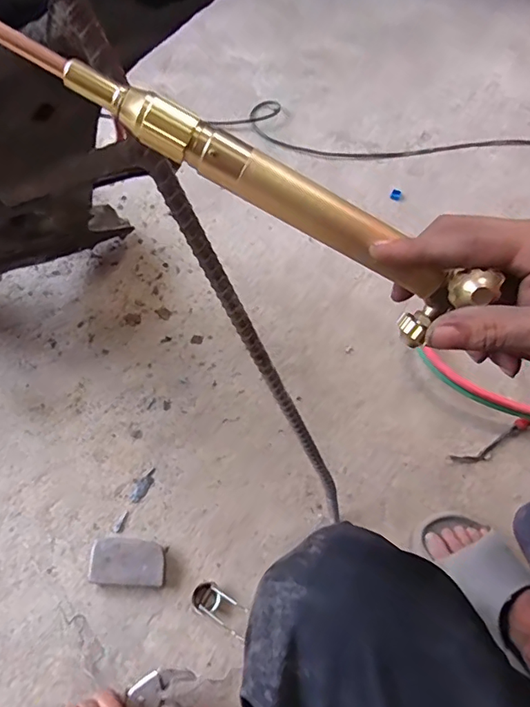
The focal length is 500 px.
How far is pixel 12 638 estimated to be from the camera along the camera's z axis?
66.8 centimetres

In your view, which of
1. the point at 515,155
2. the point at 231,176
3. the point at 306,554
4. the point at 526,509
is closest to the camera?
the point at 231,176

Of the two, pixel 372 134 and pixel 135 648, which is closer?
pixel 135 648

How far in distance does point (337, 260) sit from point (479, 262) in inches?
27.95

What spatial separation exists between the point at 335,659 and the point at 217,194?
2.846 ft

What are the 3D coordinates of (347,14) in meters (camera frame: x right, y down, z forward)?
(0.211, -0.868, 1.267)

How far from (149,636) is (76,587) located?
124 mm

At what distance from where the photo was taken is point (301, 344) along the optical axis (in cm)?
89.4

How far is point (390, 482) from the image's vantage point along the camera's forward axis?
2.543ft

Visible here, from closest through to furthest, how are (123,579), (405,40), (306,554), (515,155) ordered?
(306,554), (123,579), (515,155), (405,40)

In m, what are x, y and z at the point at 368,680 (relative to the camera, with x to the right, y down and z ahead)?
(0.064, 0.200, 0.304)

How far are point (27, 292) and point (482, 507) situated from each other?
0.862 metres

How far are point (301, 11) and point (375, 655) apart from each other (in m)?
1.412

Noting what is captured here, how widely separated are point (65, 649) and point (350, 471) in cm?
46.8

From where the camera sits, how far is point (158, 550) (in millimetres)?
699

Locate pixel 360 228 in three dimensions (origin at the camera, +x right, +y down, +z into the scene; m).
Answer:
(0.053, -0.069, 0.275)

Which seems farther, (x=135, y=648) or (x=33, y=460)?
(x=33, y=460)

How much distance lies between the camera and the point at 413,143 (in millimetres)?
1122

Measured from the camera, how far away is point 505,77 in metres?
1.218

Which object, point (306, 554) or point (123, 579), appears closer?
point (306, 554)

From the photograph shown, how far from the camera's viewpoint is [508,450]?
2.629ft

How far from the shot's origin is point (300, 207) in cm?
26.9

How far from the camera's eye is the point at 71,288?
92.4cm
